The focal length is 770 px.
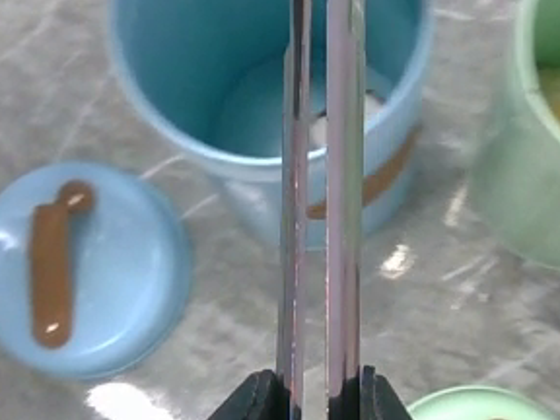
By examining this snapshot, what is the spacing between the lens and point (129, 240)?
1.249ft

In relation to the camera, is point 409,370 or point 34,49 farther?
point 34,49

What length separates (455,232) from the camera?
38.2cm

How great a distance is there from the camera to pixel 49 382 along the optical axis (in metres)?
0.395

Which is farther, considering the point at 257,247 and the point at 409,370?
the point at 257,247

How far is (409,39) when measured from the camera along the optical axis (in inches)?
11.22

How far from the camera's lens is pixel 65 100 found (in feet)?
1.400

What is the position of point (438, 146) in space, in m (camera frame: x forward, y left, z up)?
(0.392, -0.082, 0.032)

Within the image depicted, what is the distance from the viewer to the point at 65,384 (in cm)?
39.3

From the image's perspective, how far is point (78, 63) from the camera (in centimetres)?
43.0

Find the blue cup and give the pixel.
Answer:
[144,49]

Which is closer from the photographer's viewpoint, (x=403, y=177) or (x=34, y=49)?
(x=403, y=177)

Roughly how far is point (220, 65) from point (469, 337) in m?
0.176

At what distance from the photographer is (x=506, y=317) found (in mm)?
369

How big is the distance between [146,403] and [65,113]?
160 mm

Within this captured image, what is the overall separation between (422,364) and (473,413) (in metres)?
0.040

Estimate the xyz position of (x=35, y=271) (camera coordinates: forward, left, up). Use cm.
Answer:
(37.0, 11.4, -3.0)
